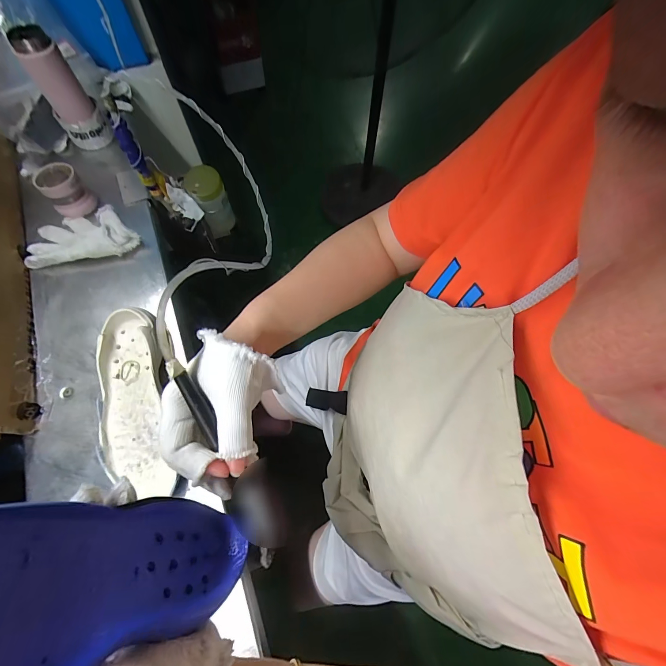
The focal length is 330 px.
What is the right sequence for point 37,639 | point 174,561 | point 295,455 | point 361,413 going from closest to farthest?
point 37,639 < point 174,561 < point 361,413 < point 295,455

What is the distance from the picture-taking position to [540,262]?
19.3 cm

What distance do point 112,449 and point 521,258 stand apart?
20.64 inches

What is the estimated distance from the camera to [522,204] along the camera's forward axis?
0.187 m

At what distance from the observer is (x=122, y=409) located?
466 mm

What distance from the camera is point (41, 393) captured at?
0.486 metres

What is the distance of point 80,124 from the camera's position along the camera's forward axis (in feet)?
2.087

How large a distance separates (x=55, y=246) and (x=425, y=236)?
0.637m

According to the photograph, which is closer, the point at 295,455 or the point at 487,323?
the point at 487,323

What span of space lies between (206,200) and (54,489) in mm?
577

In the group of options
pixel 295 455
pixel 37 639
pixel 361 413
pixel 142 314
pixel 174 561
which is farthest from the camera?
pixel 295 455

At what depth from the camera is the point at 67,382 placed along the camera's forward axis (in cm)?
49.6

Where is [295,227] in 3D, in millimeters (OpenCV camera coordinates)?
(-198, -562, 1733)

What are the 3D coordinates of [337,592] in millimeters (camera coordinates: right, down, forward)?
(7, 426, 536)

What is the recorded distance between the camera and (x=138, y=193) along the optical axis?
636 mm

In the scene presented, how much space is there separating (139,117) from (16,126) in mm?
285

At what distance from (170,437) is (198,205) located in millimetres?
620

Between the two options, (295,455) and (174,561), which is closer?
(174,561)

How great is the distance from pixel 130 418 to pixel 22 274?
338 mm

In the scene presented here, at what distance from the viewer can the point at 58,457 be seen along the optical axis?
17.91 inches

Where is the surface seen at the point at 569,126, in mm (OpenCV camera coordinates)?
(122, -107, 168)

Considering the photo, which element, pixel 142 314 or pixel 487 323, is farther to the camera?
pixel 142 314

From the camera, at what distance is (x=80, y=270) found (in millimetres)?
581
